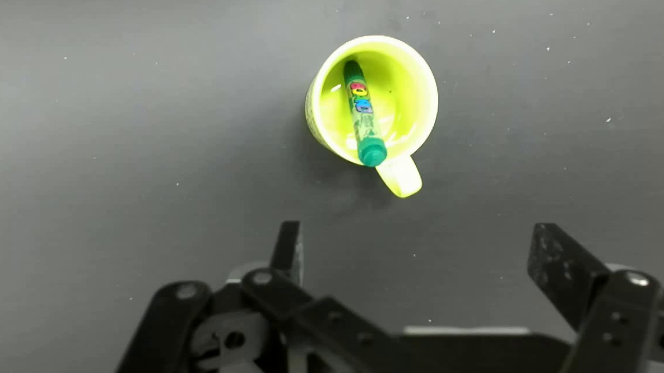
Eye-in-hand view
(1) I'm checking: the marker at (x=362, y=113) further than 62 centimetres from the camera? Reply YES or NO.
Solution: NO
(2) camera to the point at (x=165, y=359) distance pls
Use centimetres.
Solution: That's 8.6 centimetres.
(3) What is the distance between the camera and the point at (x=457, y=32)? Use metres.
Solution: I'd estimate 0.385 metres.
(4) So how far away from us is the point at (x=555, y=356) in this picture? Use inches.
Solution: Approximately 3.5 inches.
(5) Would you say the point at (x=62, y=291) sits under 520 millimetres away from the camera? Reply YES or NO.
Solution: YES
